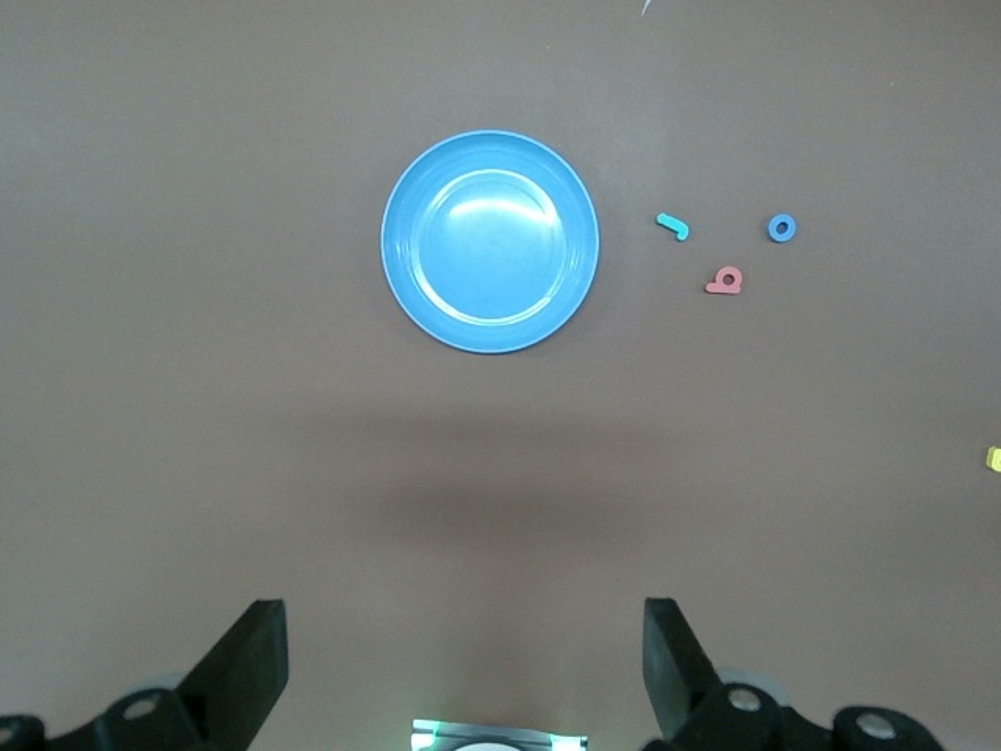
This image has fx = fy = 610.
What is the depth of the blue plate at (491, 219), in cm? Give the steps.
Real span: about 19.8 cm
Opposite edges: (490, 132), (490, 352)
Span in the image = 352 - 132 = 220 px
Distance = focal length * real span / span in the image = 610 * 19.8 / 220 = 54.9 cm
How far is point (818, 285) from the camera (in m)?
0.57
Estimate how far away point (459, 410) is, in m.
0.60
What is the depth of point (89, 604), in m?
0.64
